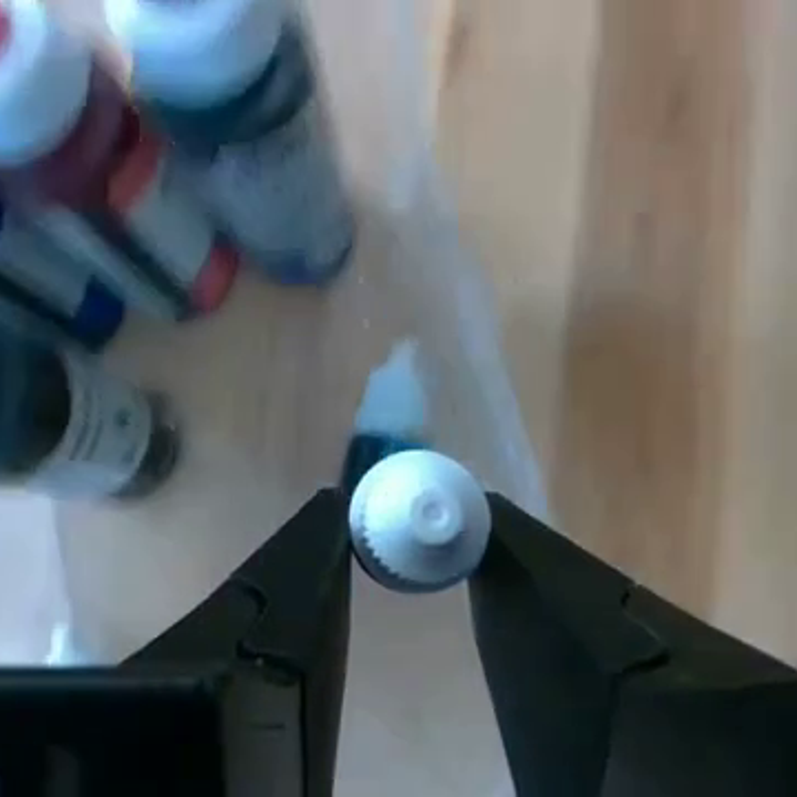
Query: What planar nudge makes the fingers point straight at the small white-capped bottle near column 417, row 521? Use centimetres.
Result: 0.3 centimeters to the left, then 1.4 centimeters up.
